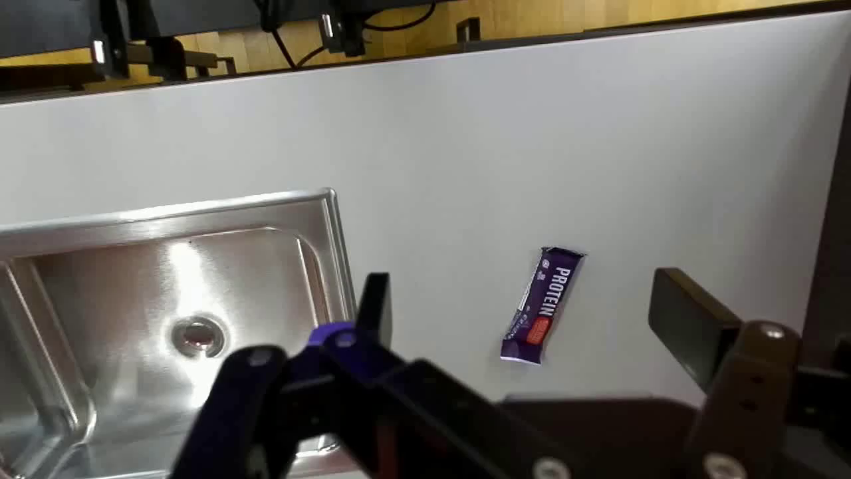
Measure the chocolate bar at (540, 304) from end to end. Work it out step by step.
Physical size ≈ 13.6 cm
Edge pixels: (518, 361), (563, 249)
Size in pixels = sqrt((563 - 518)^2 + (361 - 249)^2) = 121 px
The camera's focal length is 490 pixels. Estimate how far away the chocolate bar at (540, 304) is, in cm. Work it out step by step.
Distance from the camera = focal length * physical size / size in pixels = 490 * 13.6 / 121 = 55.1 cm
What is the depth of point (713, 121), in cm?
47.7
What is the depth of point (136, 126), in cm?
45.1
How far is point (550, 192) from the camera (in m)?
0.495
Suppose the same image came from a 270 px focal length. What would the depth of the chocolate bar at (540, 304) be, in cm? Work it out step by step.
Distance from the camera = focal length * physical size / size in pixels = 270 * 13.6 / 121 = 30.3 cm
